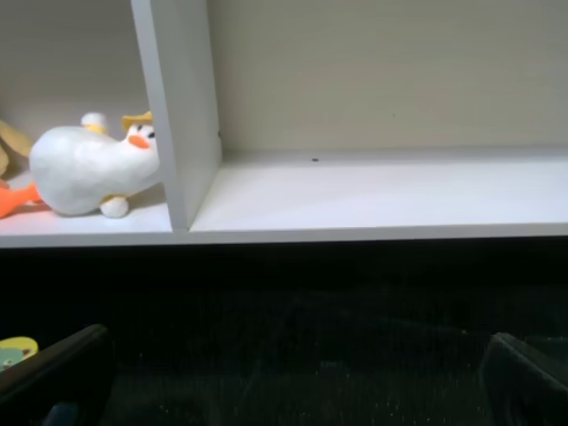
How far is the surface at (x=245, y=26) from the surface at (x=497, y=231)?
Answer:
0.322 m
How far is the surface at (x=136, y=202) from the surface at (x=340, y=346)?
Answer:
0.224 m
How far is the surface at (x=309, y=217) from the surface at (x=410, y=263)?
Answer:
0.135 m
Guess how far the surface at (x=340, y=346) is from the lens.
Answer:
0.311 m
Next: the surface at (x=136, y=202) or the surface at (x=395, y=162), which is closer to the camera?
Answer:
The surface at (x=136, y=202)
How far from the camera would you say the surface at (x=497, y=231) is?
Answer:
0.313 m
Is the camera more than 0.17 m away from the surface at (x=309, y=217)? Yes or no?
Answer:
Yes
What's the camera depth reading for the surface at (x=245, y=26)?
Answer:
0.416 m
